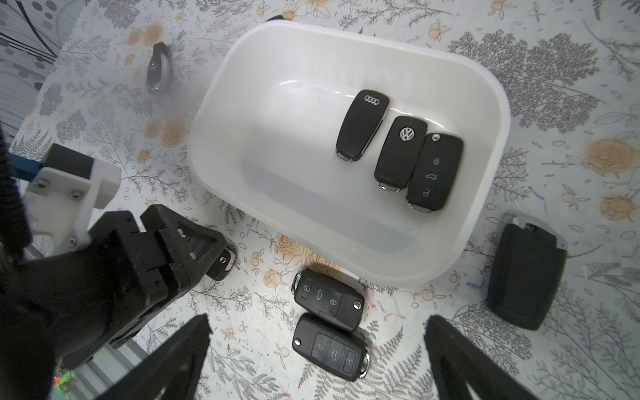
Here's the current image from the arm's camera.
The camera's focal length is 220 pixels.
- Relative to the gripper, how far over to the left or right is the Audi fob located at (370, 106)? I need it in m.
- right: 0.051 meters
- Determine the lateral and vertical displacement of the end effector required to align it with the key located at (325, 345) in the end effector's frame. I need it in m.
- right: 0.007 meters and down: 0.106 meters
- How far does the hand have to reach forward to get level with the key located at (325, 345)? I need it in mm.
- ~61 millimeters
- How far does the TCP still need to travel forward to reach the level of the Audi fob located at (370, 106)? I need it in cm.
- ~17.4 centimeters
